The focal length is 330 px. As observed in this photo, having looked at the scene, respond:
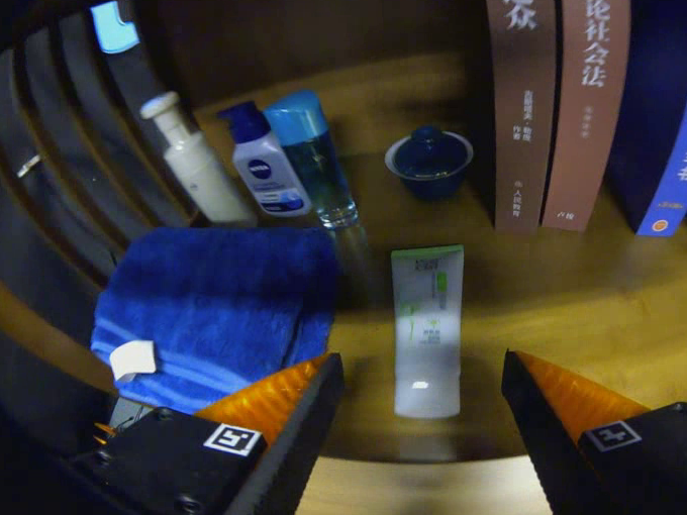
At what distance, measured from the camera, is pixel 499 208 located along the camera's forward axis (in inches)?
8.72

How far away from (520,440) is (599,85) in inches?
9.45

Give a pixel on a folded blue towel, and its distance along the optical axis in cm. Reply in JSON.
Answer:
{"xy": [214, 310], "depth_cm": 19.6}

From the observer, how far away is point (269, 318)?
0.18 meters

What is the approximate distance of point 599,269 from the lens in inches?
7.39

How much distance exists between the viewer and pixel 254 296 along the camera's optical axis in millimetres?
198

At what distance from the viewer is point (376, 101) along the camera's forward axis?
31.4 centimetres

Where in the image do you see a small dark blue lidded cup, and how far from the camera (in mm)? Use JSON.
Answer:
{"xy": [429, 162], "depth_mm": 252}

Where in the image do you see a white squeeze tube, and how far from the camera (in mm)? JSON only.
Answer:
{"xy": [427, 328], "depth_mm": 204}

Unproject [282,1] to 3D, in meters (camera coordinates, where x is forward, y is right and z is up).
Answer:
(0.222, -0.083, 0.274)

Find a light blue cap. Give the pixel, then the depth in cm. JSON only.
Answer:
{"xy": [297, 117], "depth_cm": 20.6}

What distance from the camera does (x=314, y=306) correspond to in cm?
22.6

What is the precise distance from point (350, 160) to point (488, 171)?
6.42 inches

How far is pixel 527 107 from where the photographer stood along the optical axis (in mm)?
146

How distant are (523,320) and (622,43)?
0.681 feet

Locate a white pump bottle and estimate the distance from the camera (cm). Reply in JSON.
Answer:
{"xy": [194, 164], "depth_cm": 26.1}

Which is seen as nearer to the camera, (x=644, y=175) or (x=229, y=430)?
(x=229, y=430)

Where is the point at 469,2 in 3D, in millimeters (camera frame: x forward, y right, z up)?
(193, 93, 261)

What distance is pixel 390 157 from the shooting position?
0.28 metres

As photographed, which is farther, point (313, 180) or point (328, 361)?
point (313, 180)

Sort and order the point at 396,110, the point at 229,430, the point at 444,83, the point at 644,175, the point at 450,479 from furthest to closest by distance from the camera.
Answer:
the point at 396,110, the point at 444,83, the point at 644,175, the point at 450,479, the point at 229,430

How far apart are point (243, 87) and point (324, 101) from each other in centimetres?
10.0
